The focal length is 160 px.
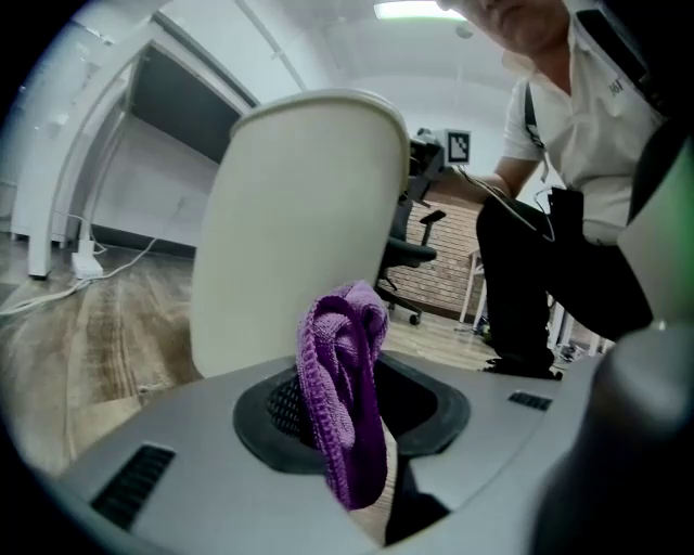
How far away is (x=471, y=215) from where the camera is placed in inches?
61.94

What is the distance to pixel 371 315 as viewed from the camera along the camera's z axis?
9.6cm

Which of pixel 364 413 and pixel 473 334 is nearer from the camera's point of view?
pixel 364 413

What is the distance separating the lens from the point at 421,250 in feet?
2.67

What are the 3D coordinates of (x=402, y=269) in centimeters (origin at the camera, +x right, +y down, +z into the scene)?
(63.5, -3.0, 182.9)

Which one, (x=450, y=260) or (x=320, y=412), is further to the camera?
(x=450, y=260)

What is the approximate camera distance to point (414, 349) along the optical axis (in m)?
0.50

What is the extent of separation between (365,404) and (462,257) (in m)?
1.99

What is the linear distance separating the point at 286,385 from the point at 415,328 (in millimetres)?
863

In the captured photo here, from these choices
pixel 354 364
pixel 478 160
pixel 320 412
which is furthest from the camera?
pixel 478 160

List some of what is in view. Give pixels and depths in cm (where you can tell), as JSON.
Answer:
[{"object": "bin", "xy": [303, 218]}, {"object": "cloth", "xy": [339, 358], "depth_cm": 8.4}, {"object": "office chair", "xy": [419, 254], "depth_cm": 81.7}]

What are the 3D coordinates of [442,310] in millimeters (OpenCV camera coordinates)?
(1019, 413, 1591)

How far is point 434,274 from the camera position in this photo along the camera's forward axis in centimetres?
169.8

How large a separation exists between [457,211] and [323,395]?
2.16m

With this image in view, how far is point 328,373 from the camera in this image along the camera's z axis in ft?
0.25

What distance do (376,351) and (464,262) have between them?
1.97 m

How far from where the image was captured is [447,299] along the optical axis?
161.6 centimetres

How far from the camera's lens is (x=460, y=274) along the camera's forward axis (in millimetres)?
1595
